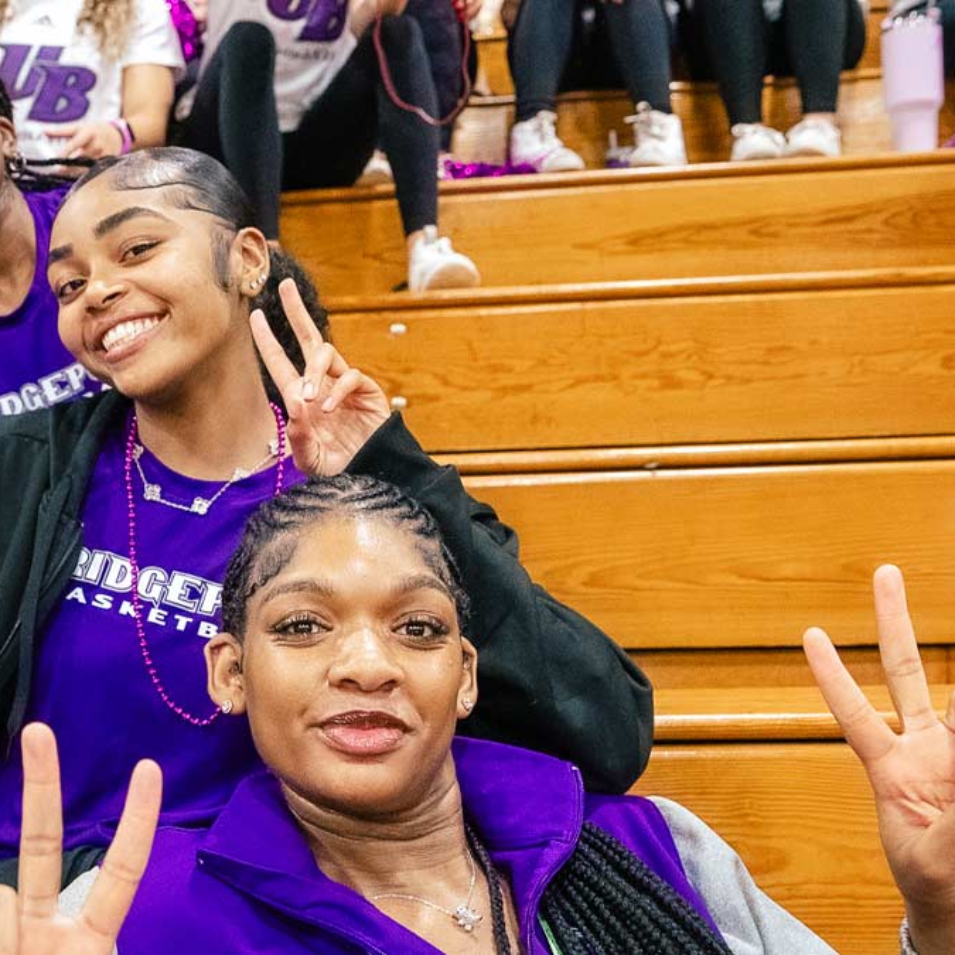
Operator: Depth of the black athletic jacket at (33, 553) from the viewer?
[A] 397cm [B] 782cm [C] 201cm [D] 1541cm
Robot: [C]
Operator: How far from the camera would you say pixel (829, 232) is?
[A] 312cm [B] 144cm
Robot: [A]
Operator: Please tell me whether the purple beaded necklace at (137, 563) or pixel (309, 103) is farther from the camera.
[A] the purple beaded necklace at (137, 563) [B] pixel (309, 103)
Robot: [B]
